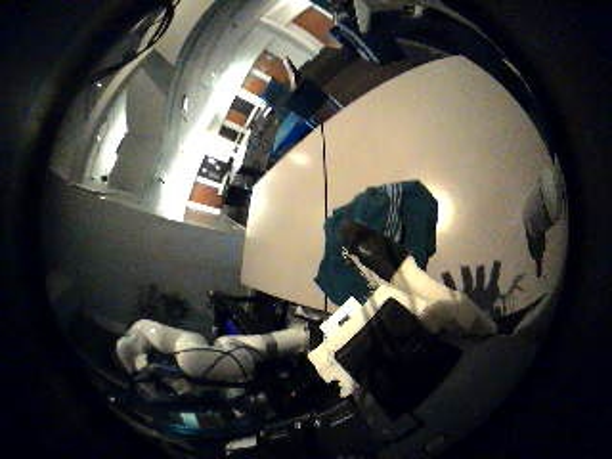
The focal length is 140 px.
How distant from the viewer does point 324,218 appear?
49.4 centimetres

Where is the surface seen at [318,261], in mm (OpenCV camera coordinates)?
(48, 114, 470)

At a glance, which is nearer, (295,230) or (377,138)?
(377,138)

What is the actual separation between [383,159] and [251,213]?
101.8 cm

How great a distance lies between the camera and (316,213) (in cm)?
53.0

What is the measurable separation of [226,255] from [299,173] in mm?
1831

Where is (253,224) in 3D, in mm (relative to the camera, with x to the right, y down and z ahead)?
(-375, -12, 1045)

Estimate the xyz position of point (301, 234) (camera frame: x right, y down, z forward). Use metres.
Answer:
(-0.011, 0.032, 0.575)

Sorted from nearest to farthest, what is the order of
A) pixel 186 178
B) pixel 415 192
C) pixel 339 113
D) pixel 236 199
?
pixel 415 192 < pixel 339 113 < pixel 236 199 < pixel 186 178

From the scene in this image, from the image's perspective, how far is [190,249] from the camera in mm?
1639

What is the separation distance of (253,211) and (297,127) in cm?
130.4

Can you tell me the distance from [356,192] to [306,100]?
1.566 meters

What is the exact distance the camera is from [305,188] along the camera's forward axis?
63.1 cm

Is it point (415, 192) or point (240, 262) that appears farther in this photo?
point (240, 262)

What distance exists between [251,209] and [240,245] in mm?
1156

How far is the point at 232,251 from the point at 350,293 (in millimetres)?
2075

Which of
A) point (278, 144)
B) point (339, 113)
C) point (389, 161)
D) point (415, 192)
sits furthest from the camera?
point (278, 144)

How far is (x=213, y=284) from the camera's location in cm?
184.4

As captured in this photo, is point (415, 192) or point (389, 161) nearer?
point (415, 192)

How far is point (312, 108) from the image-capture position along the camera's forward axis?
137.6cm

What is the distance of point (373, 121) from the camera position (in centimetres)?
42.0

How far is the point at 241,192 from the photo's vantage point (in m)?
2.507

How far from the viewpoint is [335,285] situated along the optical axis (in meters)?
0.378
